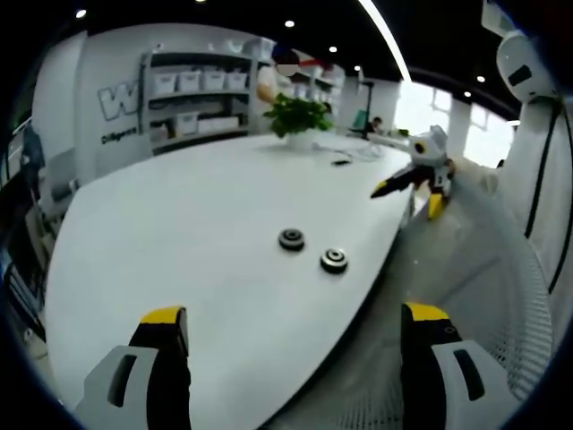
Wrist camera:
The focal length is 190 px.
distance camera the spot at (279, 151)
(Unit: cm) roughly 93.5cm
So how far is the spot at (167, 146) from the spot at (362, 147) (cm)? roughly 240.8cm
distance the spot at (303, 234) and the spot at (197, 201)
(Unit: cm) roughly 28.7cm
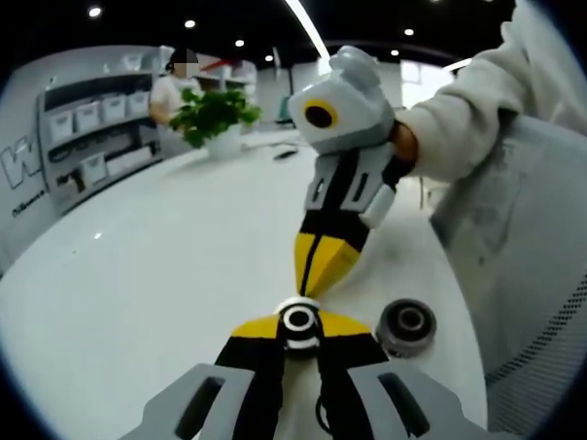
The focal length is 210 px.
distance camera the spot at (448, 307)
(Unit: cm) roughly 12.6cm
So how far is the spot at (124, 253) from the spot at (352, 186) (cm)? roughly 31.2cm
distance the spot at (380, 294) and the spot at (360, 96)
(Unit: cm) roughly 15.4cm
